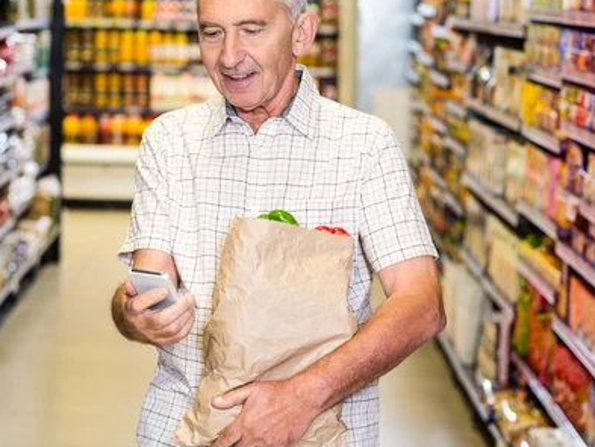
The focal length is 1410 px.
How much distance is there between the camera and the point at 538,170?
5.69 m

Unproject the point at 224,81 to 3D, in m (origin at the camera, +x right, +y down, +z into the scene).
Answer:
(-0.12, -0.24, 2.37)

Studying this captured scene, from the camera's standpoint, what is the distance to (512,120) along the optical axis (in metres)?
6.27

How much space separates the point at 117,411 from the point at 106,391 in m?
0.35

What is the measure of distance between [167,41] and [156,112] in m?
0.67

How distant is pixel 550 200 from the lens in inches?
214

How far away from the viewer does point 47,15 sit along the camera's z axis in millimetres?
10198

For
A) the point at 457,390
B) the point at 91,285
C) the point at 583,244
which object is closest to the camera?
the point at 583,244

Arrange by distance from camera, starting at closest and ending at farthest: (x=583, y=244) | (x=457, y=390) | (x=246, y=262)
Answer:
(x=246, y=262) → (x=583, y=244) → (x=457, y=390)

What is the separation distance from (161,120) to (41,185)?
7.68 metres

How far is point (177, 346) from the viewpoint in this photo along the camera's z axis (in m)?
2.45

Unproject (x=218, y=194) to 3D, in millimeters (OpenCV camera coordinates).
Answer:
(-138, -50, 2460)

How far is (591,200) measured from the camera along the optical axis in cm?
476

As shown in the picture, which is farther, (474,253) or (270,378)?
(474,253)

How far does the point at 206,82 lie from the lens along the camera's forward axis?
13.0 metres

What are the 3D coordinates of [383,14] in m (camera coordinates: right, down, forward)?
(0.75, -1.83, 12.36)

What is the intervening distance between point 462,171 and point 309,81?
5.57m

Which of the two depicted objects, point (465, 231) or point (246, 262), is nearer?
point (246, 262)

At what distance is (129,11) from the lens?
1296cm

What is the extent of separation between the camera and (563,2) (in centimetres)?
530

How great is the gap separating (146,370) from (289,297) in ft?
17.1

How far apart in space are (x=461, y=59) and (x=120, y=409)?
118 inches
